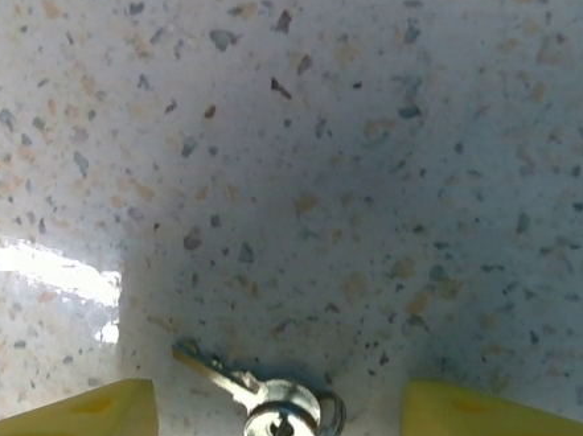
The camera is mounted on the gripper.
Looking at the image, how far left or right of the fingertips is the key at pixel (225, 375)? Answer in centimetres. 1.0 cm left
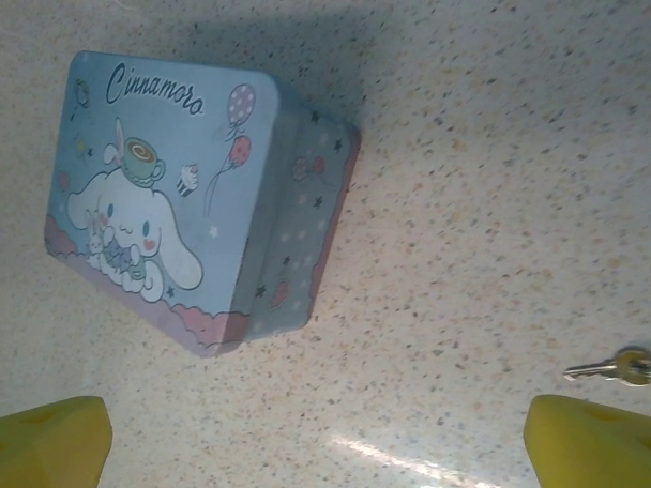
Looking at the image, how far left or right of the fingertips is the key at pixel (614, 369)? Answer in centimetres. 12.0 cm right
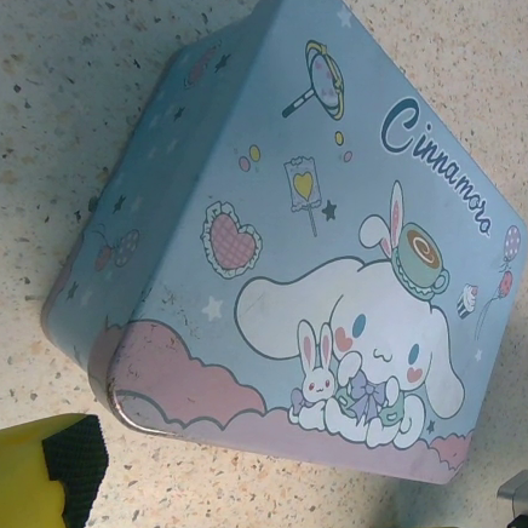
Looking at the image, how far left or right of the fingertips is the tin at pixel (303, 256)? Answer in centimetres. 0.9 cm left
